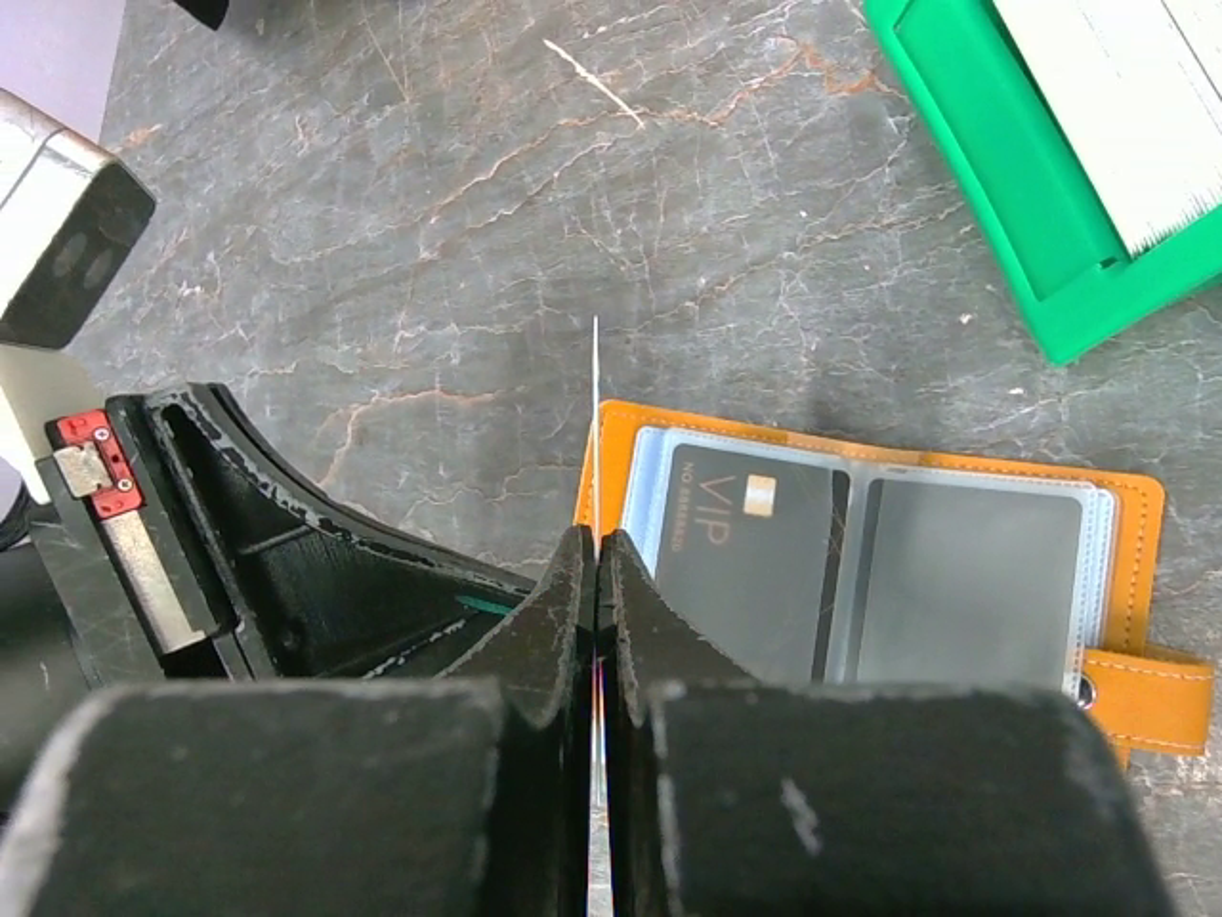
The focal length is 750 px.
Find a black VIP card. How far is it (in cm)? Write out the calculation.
Pixel: (753, 526)
Edges: (660, 552), (835, 578)
Size in the image = √((835 − 660)² + (578 − 552)²) = 177 px
Physical size ≈ 5.2 cm
Distance from the camera = focal length × physical size / size in the image = 750 × 5.2 / 177 = 22.0 cm
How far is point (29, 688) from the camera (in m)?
0.14
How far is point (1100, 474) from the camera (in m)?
0.20
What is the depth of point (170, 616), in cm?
14.5
